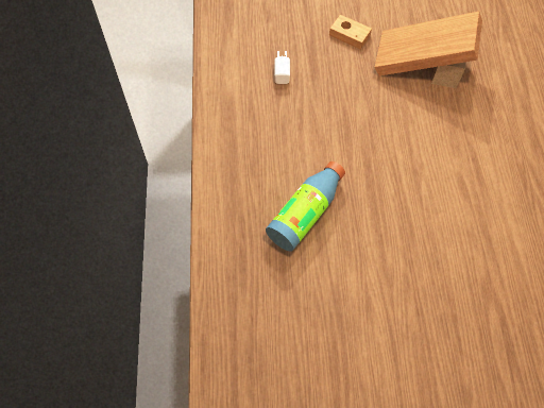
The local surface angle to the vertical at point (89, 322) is 0 degrees.
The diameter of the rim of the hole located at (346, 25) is 18 millimeters.
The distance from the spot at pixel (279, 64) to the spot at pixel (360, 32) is 162 millimeters.
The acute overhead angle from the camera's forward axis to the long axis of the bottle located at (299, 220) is 36 degrees.
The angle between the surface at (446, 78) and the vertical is 0 degrees.
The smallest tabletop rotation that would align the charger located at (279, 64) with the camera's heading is 1 degree.
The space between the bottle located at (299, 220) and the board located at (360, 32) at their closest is 256 millimeters.
